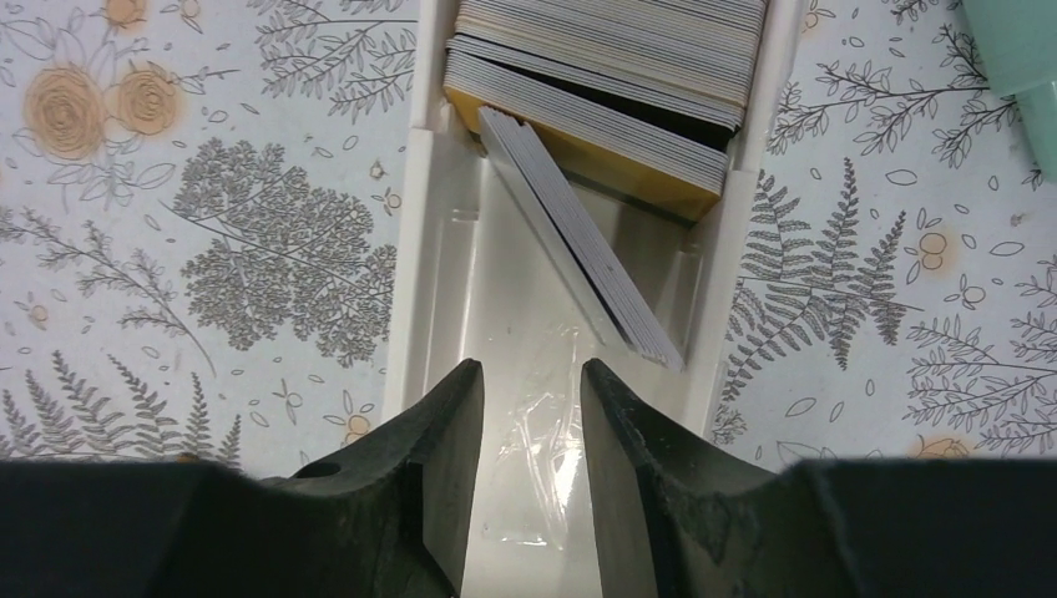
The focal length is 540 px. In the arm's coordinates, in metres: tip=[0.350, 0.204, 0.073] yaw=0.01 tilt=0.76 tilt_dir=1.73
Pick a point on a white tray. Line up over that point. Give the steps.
White tray: at (486, 305)
Spot straight below the gripper: (556, 329)
Offset right in the picture ≈ -0.028 m
Offset up in the picture ≈ 0.009 m
Picture right, in the arm's axes = (cos(yaw), sin(yaw)) = (cos(0.01), sin(0.01)) = (1.000, 0.010)
Picture up, in the arm's axes = (-sin(yaw), cos(yaw)) = (-0.010, 1.000)
Move = offset right × picture right + offset up × picture up = -0.028 × (1.000, 0.010) + 0.009 × (-0.010, 1.000) = (-0.028, 0.009) m
Goal = tip + move = (0.350, 0.204) + (-0.028, 0.009) = (0.322, 0.213) m
Distance to move = √((-0.028)² + 0.009²) = 0.029 m
Lined up already (within 0.02 m)? 0.029 ≥ 0.02, so no
